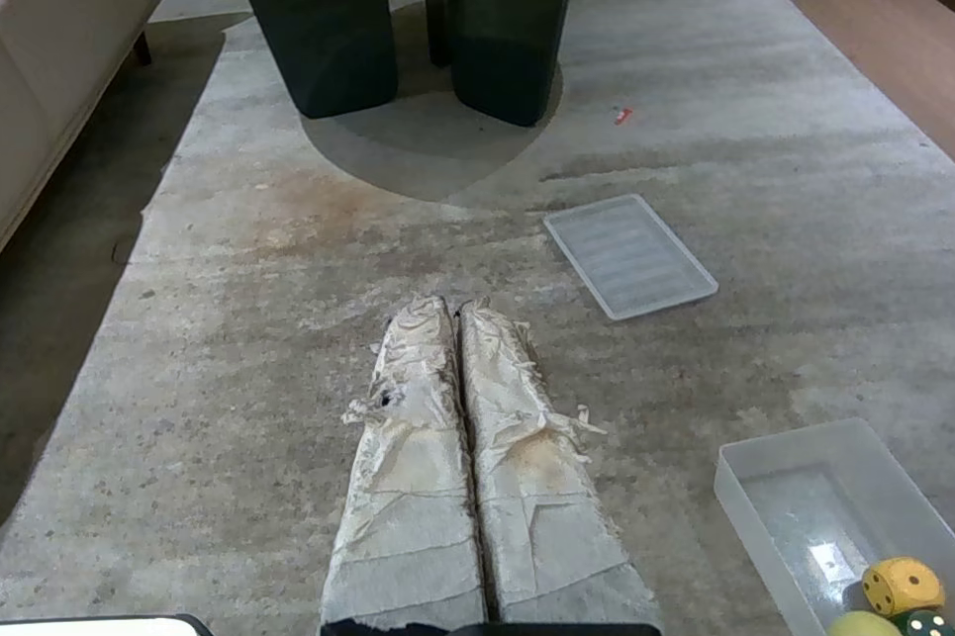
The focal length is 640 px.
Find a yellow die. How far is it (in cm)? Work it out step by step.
Position in the image: (904, 587)
Edge pixels: (896, 557), (908, 611)
Size in pixels = √((908 − 896)² + (611 − 557)²) = 55 px
Actual size ≈ 5.3 cm
Depth = focal length × actual size / size in pixels = 640 × 5.3 / 55 = 61.7 cm
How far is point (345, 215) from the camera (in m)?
1.246
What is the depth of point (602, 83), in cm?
145.8
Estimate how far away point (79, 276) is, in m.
1.222
